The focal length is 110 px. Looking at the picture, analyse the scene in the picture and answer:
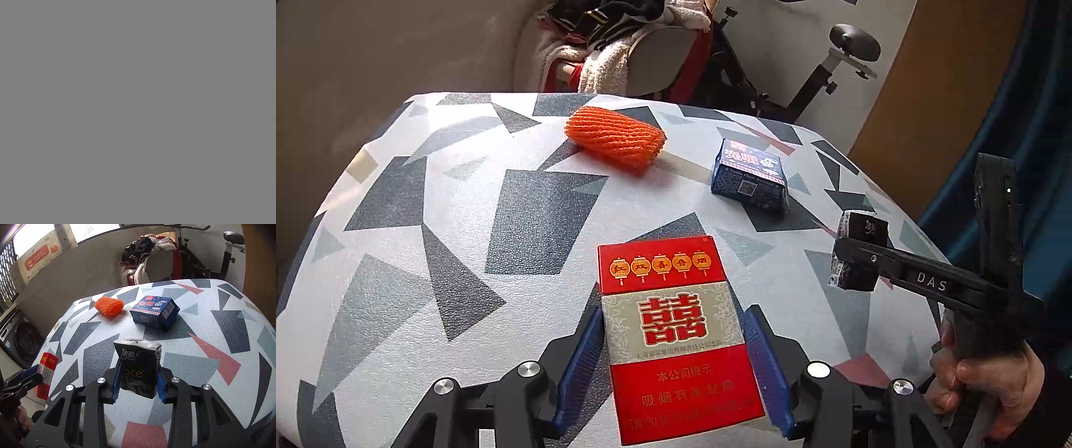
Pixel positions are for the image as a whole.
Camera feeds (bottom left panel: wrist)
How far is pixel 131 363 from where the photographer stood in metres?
0.101

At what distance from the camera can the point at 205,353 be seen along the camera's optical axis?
169mm

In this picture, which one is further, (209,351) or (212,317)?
(212,317)

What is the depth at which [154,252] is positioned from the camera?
0.625 m

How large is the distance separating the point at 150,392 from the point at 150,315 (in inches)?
6.55

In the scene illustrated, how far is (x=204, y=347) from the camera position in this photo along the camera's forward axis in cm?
17.9

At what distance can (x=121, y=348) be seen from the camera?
102 millimetres

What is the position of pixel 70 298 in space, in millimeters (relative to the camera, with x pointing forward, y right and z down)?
(1036, -809, -428)

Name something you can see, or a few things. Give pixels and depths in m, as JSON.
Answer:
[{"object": "dark blue carton", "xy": [154, 312], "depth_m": 0.230}, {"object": "crumpled black plastic tissue packet", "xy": [138, 364], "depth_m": 0.098}]

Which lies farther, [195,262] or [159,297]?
[195,262]

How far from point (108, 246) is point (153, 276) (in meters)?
0.708

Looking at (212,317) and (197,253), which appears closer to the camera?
(212,317)

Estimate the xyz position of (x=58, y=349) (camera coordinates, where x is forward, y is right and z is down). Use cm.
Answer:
(31.0, -29.4, 5.7)

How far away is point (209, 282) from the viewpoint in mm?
355

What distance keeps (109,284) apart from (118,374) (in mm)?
1284

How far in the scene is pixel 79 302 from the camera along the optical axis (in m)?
0.574

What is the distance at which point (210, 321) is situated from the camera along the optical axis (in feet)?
0.704

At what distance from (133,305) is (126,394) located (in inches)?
11.15
